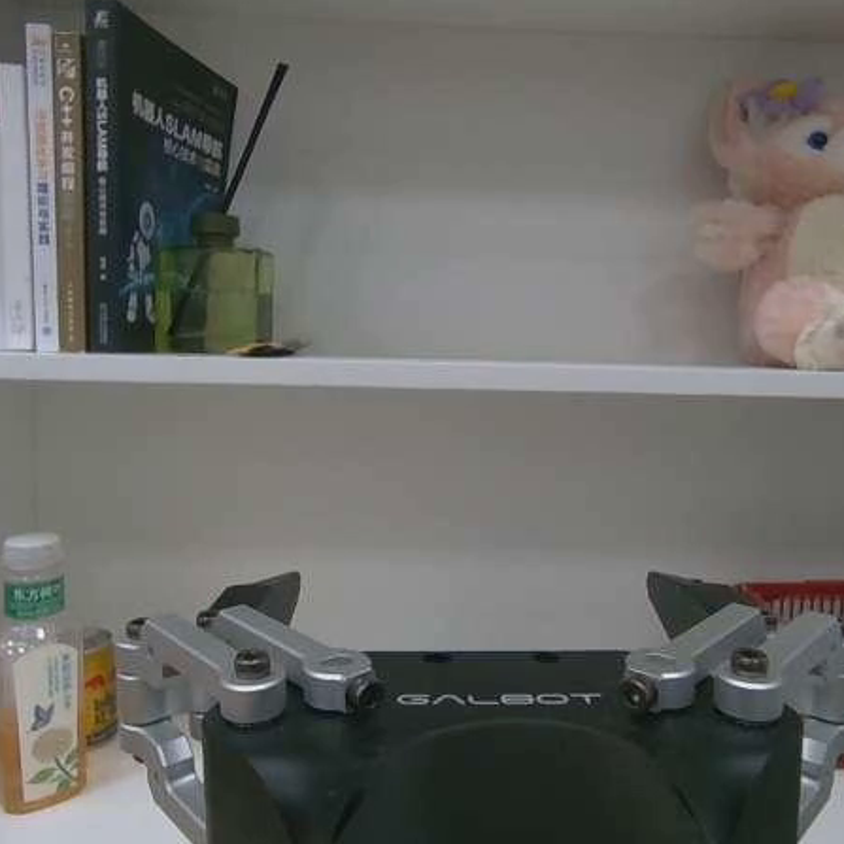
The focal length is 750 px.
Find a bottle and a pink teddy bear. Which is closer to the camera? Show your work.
Bottle: pixel (38, 642), depth ≈ 54.9 cm
Pink teddy bear: pixel (814, 231), depth ≈ 64.2 cm
Compare the depths: 54.9 < 64.2
Closer: bottle
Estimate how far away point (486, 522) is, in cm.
77.3
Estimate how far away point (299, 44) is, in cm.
72.0
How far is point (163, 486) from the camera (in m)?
0.761
